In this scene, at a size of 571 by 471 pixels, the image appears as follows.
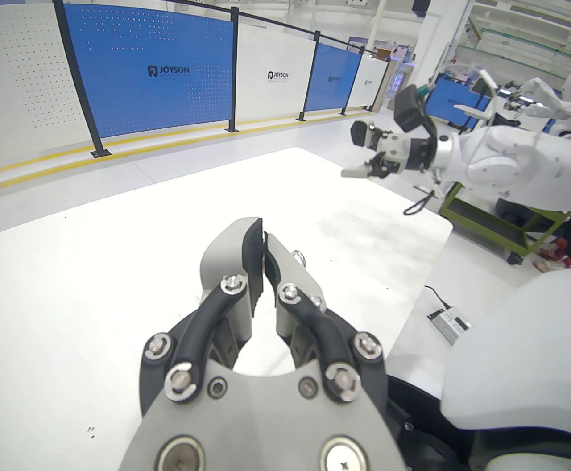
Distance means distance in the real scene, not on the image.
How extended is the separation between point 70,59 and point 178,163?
98.2 centimetres

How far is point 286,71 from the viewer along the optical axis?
272.4cm

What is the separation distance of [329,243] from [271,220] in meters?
0.14

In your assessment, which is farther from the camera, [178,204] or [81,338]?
[178,204]

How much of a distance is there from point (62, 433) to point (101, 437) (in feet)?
0.14

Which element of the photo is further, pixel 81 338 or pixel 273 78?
pixel 273 78

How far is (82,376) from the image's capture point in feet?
0.75

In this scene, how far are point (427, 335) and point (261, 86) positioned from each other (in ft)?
9.80

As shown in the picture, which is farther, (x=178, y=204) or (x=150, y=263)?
(x=178, y=204)

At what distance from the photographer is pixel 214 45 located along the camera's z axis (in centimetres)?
193.6

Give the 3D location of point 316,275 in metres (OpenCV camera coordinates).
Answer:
(0.086, 0.069, 0.393)

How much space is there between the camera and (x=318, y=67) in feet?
10.09

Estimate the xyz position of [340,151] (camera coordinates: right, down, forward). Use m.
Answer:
(0.881, -1.094, 2.667)

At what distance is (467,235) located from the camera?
166.9 cm

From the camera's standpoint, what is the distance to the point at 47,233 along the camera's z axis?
0.36 m

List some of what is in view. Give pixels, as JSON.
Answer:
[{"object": "small metal ring", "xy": [298, 255]}]

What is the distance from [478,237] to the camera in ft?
5.52

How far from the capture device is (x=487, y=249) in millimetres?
1585
